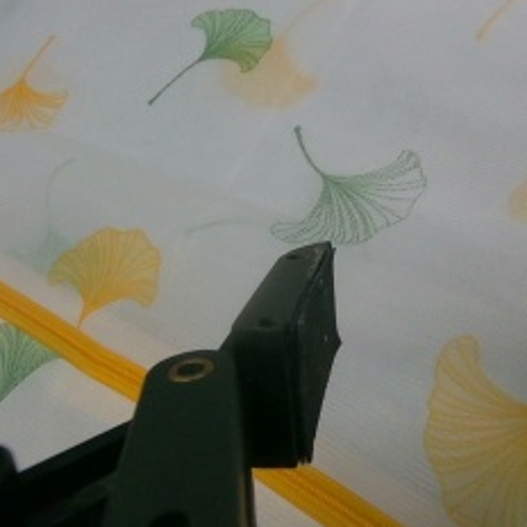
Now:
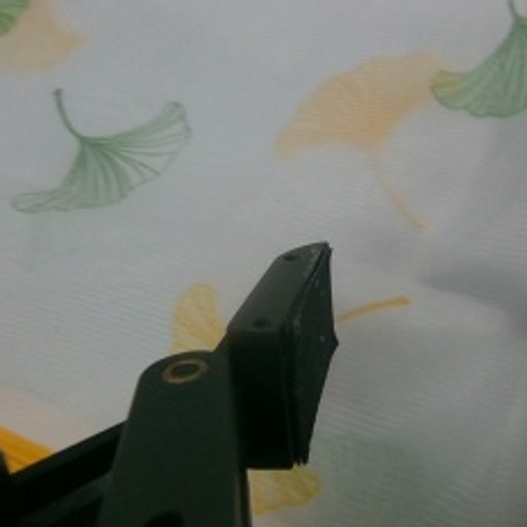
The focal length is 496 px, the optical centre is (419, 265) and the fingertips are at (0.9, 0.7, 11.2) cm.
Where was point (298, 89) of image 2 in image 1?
out of view
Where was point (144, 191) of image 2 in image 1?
[388, 234]
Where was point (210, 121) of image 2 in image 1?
[444, 173]
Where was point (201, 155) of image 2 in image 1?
[438, 205]
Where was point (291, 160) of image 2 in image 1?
out of view
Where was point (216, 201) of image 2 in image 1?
[459, 251]
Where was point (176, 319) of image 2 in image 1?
[438, 364]
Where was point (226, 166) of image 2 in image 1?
[465, 219]
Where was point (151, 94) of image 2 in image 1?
[384, 140]
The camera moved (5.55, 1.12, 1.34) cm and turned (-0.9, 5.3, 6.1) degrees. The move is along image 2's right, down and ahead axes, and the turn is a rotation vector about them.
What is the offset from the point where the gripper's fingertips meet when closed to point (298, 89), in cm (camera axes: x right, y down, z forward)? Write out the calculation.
Match in image 1: out of view, so can't triangulate
Estimated depth: about 14.9 cm
Right of the camera = (x - centre x) * depth / focal length = (298 - 419) * 14.9 / 496 = -3.6 cm
Down from the camera = (y - centre y) * depth / focal length = (89 - 265) * 14.9 / 496 = -5.3 cm
From the fingertips = (right, down, depth) - fingertips = (-3.6, -5.3, 14.9) - (0.9, 0.7, 11.2) = (-4.5, -6.0, 3.7) cm
Would the fingertips close on that exact spot? no
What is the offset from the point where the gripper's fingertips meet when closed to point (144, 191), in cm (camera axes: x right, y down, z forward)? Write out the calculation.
Match in image 1: (388, 234)
Lens distortion: small
With the camera's turn undone = (388, 234) rotated by (0.9, -5.3, -6.1) degrees = (338, 232)
Disparity in x = 338 - 144 = 194 px
Pixels from centre = 338 - 419 = -81 px
Depth = (focal length * move right - pixels from centre * move ahead) / disparity = (496 * 5.55 - (-81) * 1.34) / 194 = (2752.8 - (-108.54)) / 194 = 2861.34 / 194 = 14.7 cm
Right of the camera = (x - centre x) * depth / focal length = (144 - 419) * 14.7 / 496 = -8.2 cm
Down from the camera = (y - centre y) * depth / focal length = (191 - 265) * 14.7 / 496 = -2.2 cm
From the fingertips = (right, down, depth) - fingertips = (-8.2, -2.2, 14.7) - (0.9, 0.7, 11.2) = (-9.1, -2.9, 3.5) cm
Would the fingertips close on that exact spot? no
